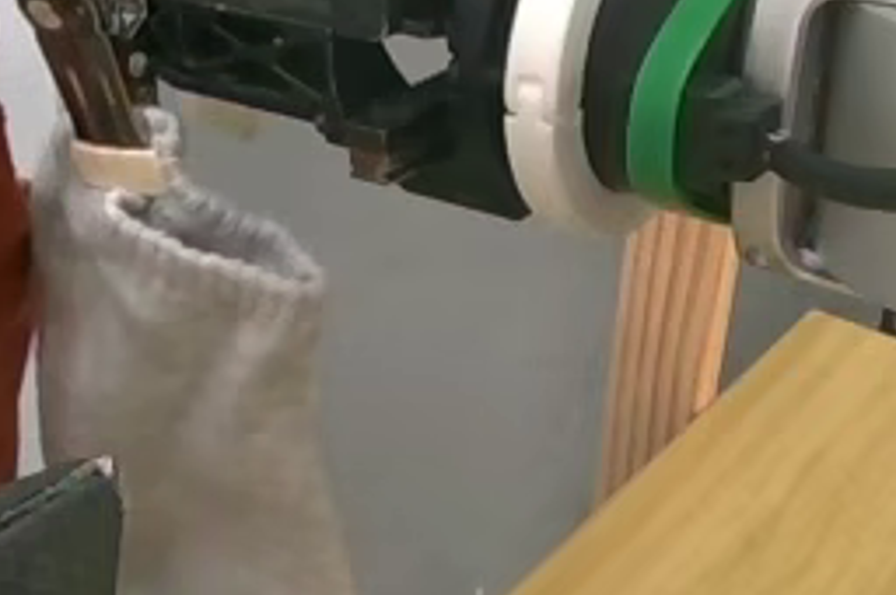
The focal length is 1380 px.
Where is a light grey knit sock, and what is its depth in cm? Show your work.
Position in the image: (155, 306)
Endpoints: (40, 417), (315, 391)
Span in pixels = √((315 - 40)² + (417 - 391)²) = 276 px
True span ≈ 5.9 cm
Distance = focal length × true span / span in pixels = 1380 × 5.9 / 276 = 29.5 cm
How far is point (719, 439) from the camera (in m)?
0.557
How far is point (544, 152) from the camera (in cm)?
21.3
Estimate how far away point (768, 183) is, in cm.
19.9
